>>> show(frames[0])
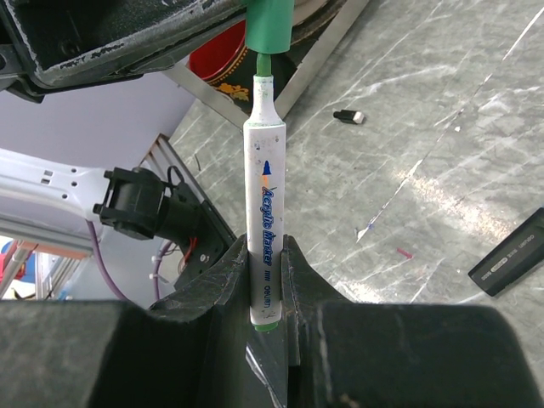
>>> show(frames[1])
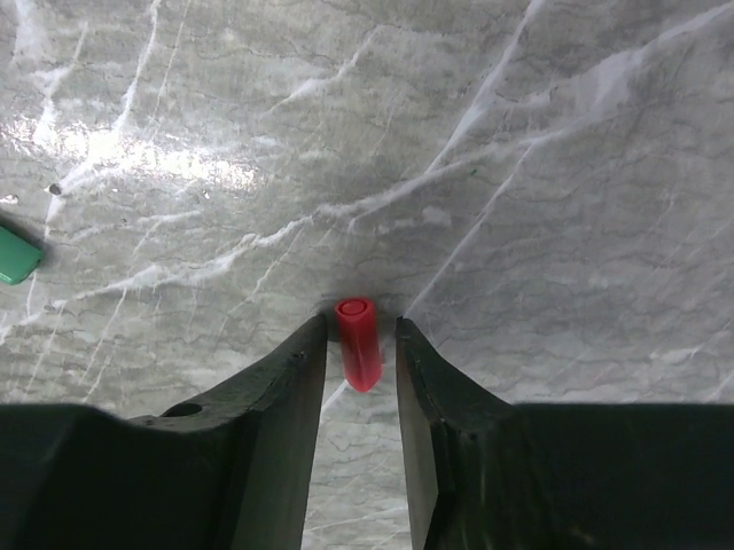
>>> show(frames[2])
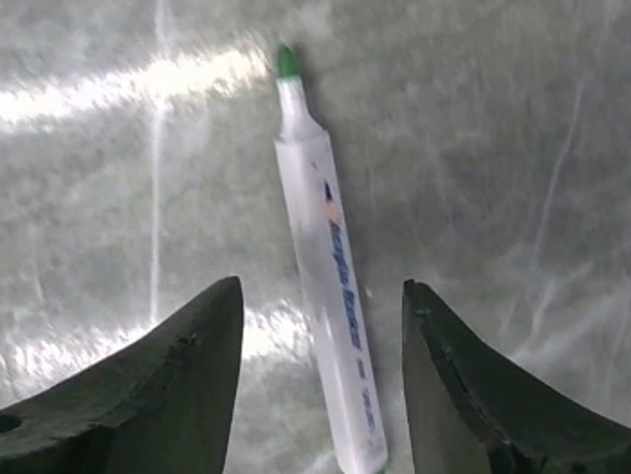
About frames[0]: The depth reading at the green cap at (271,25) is 3.4 inches.
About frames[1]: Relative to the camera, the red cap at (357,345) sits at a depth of 5.7 inches.
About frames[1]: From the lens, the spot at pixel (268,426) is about 2.9 inches away.
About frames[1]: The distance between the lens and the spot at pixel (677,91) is 4.5 inches.
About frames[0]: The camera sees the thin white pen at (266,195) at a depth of 4.4 inches.
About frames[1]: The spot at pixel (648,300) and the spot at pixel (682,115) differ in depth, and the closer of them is the spot at pixel (682,115).
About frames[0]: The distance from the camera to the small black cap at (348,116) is 15.7 inches.
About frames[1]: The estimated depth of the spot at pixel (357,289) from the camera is 5.7 inches.
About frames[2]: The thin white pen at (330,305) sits 6.7 inches from the camera.
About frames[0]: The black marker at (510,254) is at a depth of 9.7 inches.
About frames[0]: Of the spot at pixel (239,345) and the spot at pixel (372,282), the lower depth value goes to the spot at pixel (239,345).
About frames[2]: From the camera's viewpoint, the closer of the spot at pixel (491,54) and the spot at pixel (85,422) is the spot at pixel (85,422).
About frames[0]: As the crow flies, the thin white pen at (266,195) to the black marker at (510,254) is 8.9 inches.
